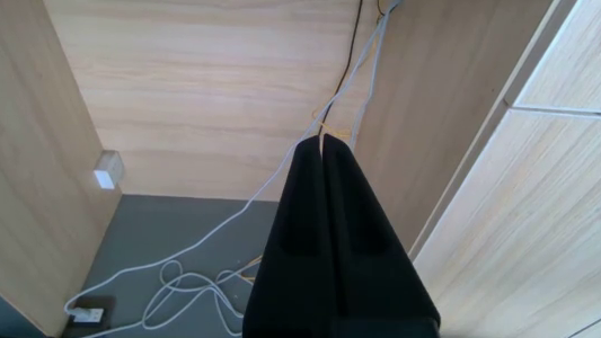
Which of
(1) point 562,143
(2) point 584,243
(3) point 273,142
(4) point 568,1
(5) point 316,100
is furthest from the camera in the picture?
(3) point 273,142

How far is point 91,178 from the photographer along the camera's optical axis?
1036mm

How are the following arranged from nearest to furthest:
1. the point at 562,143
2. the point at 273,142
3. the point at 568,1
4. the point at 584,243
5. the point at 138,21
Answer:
1. the point at 568,1
2. the point at 562,143
3. the point at 584,243
4. the point at 138,21
5. the point at 273,142

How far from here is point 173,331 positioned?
0.990 metres

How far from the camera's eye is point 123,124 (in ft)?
3.348

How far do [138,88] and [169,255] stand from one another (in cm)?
49.5

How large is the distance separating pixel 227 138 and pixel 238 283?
0.417 m

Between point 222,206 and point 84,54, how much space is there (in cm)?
59.2

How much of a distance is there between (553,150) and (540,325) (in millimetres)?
444

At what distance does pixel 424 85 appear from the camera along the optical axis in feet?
1.907

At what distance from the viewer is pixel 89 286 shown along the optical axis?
1045mm

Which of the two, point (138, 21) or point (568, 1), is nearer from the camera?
point (568, 1)

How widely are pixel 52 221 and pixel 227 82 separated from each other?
0.530m

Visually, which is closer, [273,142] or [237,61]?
[237,61]

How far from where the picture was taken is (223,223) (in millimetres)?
1189

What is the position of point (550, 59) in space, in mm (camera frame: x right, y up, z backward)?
(223, 98, -338)

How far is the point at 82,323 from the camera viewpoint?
3.251ft

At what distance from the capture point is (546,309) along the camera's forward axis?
2.133ft

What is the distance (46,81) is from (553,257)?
1.033 m

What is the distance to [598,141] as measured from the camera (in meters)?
0.411

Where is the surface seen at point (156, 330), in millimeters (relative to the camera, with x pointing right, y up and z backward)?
(-381, -426, -988)

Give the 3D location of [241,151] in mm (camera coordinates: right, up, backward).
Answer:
(-173, 50, -1093)

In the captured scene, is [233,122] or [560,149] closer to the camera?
[560,149]
